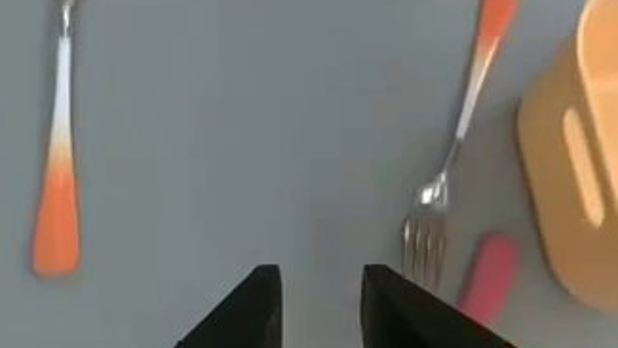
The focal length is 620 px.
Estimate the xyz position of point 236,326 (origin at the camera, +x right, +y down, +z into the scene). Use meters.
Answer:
(-0.010, 0.020, 0.080)

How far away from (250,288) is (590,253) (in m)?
0.206

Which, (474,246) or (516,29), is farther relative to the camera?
(516,29)

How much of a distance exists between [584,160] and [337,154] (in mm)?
108

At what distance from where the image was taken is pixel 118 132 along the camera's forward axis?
0.286 metres

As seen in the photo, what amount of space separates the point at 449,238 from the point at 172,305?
0.134m

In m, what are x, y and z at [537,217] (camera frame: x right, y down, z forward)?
(0.112, 0.022, 0.309)

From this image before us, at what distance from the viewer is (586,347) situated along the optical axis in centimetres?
29.6

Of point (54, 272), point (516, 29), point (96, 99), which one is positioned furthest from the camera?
point (516, 29)

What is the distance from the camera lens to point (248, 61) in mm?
306

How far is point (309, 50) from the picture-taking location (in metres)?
0.313

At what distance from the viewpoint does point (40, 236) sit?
26.6cm

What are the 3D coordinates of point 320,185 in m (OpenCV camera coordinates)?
(0.005, 0.006, 0.295)

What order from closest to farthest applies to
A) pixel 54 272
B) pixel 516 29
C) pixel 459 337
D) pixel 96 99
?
pixel 459 337 → pixel 54 272 → pixel 96 99 → pixel 516 29

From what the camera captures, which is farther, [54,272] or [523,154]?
[523,154]

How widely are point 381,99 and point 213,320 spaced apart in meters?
0.242

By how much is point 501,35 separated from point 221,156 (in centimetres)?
16.1

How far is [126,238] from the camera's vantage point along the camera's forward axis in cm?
27.4

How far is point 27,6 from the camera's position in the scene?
0.295 m

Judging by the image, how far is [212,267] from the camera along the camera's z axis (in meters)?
0.277

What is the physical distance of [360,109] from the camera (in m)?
0.309

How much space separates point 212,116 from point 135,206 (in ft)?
0.182

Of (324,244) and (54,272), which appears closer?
(54,272)
